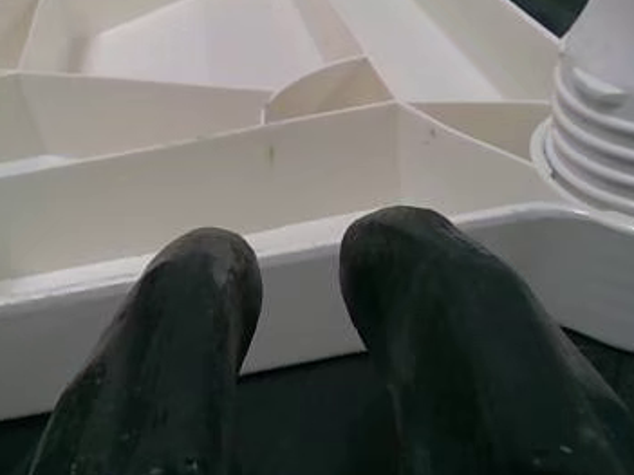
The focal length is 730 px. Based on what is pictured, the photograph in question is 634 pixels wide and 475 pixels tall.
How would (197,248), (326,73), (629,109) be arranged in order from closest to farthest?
(197,248)
(629,109)
(326,73)

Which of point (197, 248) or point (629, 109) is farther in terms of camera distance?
point (629, 109)

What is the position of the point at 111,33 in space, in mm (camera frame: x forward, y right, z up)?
(313, -92, 91)

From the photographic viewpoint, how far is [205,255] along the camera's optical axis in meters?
0.083

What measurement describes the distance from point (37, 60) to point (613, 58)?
194 mm

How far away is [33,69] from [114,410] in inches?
8.27

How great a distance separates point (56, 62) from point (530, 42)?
0.565 feet

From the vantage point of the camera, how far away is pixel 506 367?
2.59 inches

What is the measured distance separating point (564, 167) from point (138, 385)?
4.42 inches

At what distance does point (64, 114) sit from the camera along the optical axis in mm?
213

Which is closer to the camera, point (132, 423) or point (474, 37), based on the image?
point (132, 423)

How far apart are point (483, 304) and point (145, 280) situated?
0.116 ft

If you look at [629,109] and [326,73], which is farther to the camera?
[326,73]

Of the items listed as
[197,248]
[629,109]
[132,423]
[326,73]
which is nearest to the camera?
[132,423]

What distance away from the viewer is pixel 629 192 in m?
0.139

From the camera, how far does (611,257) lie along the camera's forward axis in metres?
0.144

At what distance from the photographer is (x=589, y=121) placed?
0.138 meters

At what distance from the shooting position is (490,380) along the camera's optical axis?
0.215ft

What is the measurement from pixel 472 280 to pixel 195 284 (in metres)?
0.028

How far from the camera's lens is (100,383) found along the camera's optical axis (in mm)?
65

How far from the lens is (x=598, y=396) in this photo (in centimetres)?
6.5

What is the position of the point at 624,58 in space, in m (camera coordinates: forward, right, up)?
(0.132, 0.054, 0.032)

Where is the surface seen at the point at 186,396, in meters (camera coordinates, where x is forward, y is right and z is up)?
(0.063, -0.011, -0.014)
